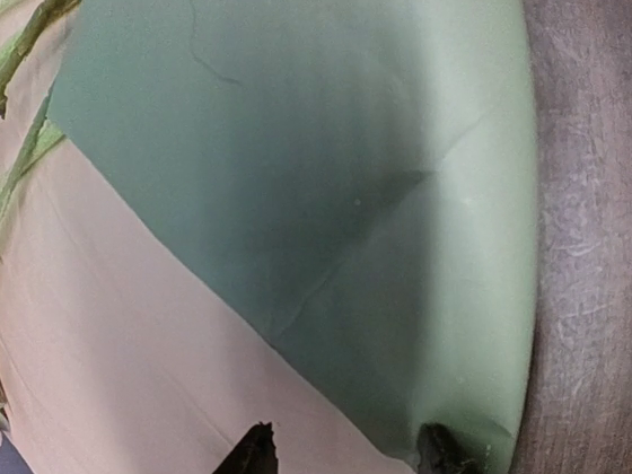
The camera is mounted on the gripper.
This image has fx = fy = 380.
Query: At what distance from the camera does the flowers at pixel (15, 177) appear (inches)?
Result: 5.7 in
Query: camera to the point at (405, 126) distance pls
Answer in inches.
Result: 3.2 in
Query: The point at (262, 73) from the flowers at pixel (15, 177), distance (inches)?
Result: 5.6 in
Query: What is the distance between the point at (475, 304) and the point at (417, 336), measured point to point (inches)?
Result: 0.7 in
